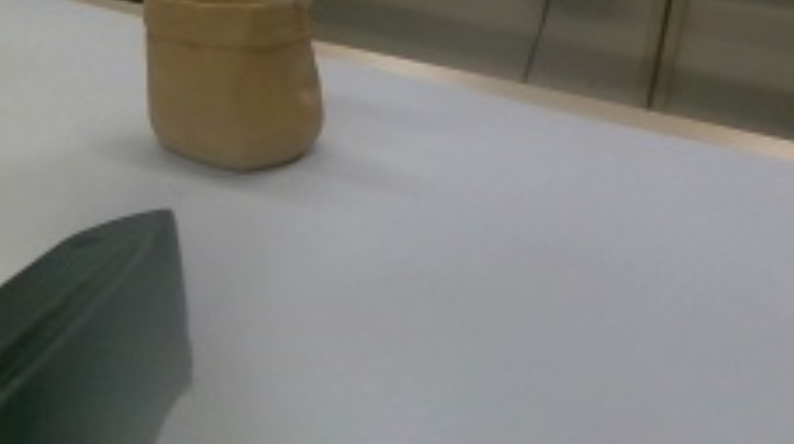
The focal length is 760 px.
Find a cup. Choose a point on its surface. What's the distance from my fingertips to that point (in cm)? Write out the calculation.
Where the fingertips would meet: at (541, 229), depth ≈ 11.2 cm
Cup: at (232, 68), depth ≈ 33.9 cm
Forward = object depth - fingertip depth = 33.9 - 11.2 = 22.7 cm
Right of the fingertips ≈ -12.0 cm
Down from the fingertips ≈ -5.8 cm
Straight-line distance = √(forward² + right² + down²) = √(22.7² + (-12.0)² + (-5.8)²) = 26.3 cm
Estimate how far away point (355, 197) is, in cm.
34.6
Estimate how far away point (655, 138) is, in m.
0.44
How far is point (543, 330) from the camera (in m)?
0.27
